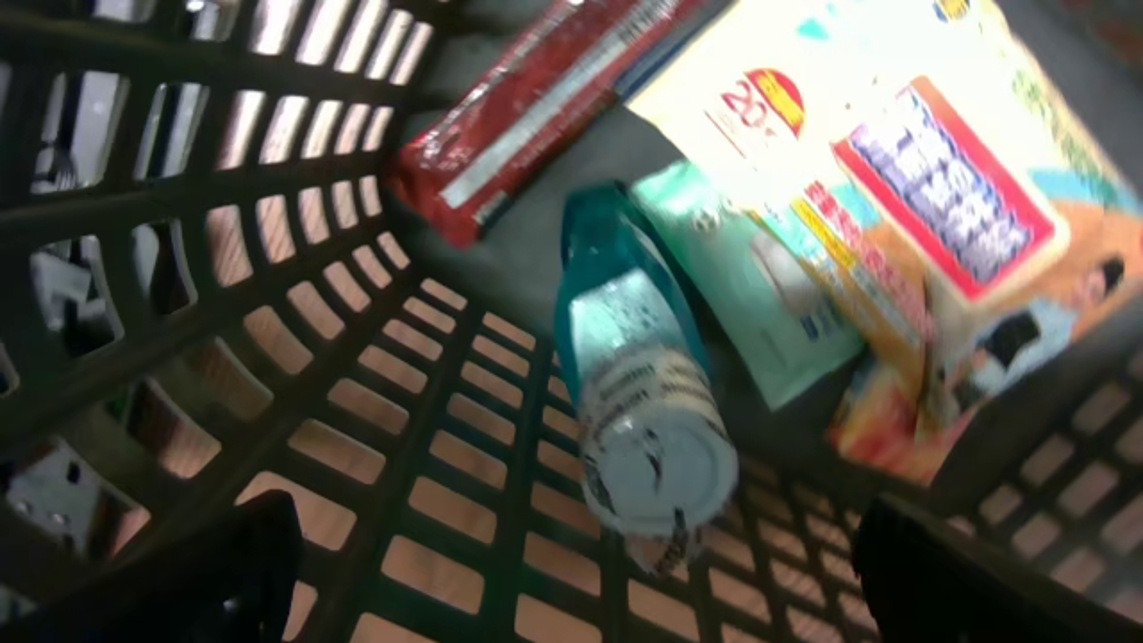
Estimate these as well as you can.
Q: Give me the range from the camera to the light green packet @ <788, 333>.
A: 26.4 cm
